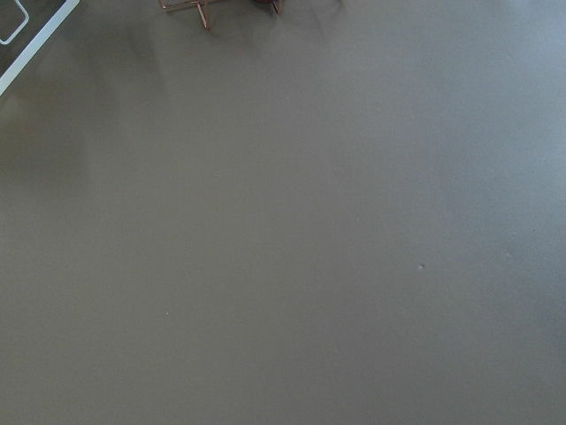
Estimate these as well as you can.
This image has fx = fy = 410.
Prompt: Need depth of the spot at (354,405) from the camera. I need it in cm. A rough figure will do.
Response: 38 cm.

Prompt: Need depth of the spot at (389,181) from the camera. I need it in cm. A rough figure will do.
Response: 45 cm.

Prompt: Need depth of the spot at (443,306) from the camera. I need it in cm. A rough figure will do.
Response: 41 cm.

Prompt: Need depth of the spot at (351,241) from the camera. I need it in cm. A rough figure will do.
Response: 42 cm.

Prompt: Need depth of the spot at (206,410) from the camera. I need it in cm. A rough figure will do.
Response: 37 cm.

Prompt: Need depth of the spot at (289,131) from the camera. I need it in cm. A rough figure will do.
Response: 45 cm.

